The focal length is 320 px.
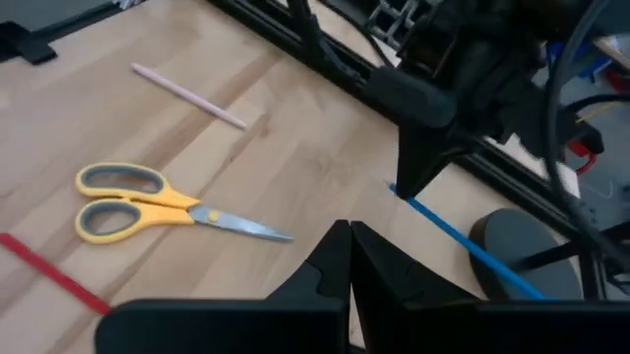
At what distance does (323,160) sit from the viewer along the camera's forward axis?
1.270 ft

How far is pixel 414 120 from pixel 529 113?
0.286 ft

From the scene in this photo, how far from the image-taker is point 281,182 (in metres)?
0.349

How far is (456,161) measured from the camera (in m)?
0.478

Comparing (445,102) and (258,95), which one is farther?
(258,95)

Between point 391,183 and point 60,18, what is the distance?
0.425 metres

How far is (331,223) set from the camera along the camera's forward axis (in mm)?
346

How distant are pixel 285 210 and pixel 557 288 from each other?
0.345m

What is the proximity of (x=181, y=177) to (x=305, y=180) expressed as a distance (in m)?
0.130

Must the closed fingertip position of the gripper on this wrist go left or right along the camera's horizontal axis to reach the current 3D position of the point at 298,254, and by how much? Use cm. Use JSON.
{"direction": "left", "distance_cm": 2.8}

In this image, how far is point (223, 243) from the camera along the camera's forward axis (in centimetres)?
29.2

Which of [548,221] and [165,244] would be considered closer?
[165,244]

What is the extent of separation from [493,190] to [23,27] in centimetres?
61.4

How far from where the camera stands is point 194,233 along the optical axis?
0.941 feet

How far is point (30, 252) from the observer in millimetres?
234

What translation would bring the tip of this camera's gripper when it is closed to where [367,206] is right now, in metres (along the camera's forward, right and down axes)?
(0.267, 0.049, 0.015)

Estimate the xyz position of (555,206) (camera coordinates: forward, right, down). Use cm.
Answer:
(49.1, 37.1, 4.3)

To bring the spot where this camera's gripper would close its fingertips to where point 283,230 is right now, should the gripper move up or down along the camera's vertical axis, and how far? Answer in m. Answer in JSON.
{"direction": "down", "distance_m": 0.034}

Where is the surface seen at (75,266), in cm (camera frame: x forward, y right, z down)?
(24.1, -18.5, 6.8)

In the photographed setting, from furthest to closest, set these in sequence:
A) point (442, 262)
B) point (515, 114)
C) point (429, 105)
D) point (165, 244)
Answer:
point (442, 262) > point (165, 244) > point (515, 114) > point (429, 105)

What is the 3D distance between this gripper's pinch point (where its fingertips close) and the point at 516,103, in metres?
0.185

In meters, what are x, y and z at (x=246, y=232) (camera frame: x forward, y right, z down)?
(0.302, -0.067, 0.051)

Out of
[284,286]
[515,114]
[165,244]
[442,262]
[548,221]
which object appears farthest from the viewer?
[548,221]

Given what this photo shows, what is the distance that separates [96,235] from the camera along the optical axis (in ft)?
0.824

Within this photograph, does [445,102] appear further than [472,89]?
No

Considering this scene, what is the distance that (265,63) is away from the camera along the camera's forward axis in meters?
0.439

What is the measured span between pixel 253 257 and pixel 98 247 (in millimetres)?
125
